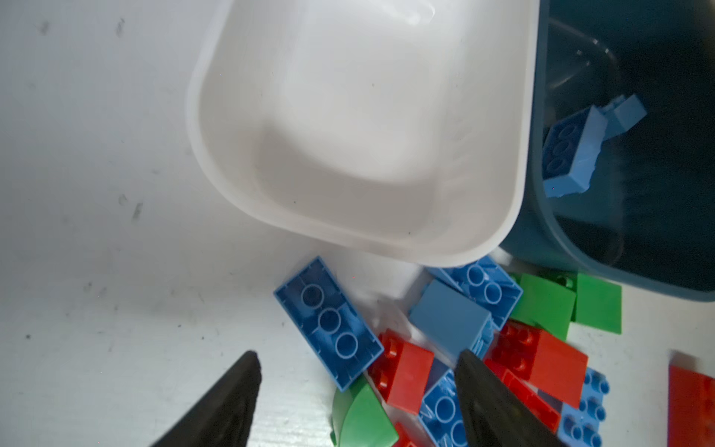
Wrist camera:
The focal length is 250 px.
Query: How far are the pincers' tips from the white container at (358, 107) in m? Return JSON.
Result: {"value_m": 0.16}
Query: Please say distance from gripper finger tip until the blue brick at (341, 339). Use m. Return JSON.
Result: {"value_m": 0.05}
